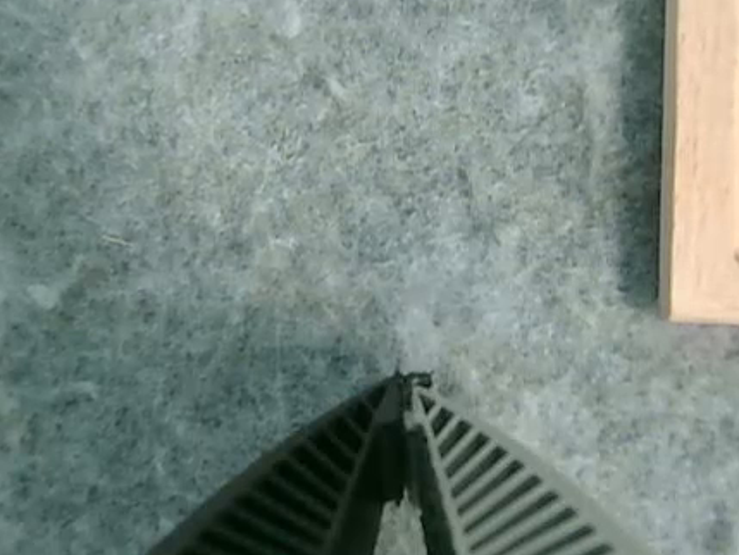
(1) The point at (211,452): more than 30 cm from the lens or not?
Solution: No
(2) What distance separates the point at (128,533) from the point at (495,233)?
Solution: Roughly 8.4 cm
(3) Camera distance of the point at (586,64)?
Solution: Roughly 13.7 cm
(4) How far away from the viewer does the point at (128,533) sit?
Solution: Roughly 14.2 cm
(5) What depth does the camera see the point at (583,409) at?
Solution: Roughly 13.1 cm
(6) What is the distance between the camera and the point at (472,273)?
Solution: Roughly 13.6 cm
(7) I want to know how far the point at (586,64) is from the point at (211,452).
Solution: Roughly 9.6 cm
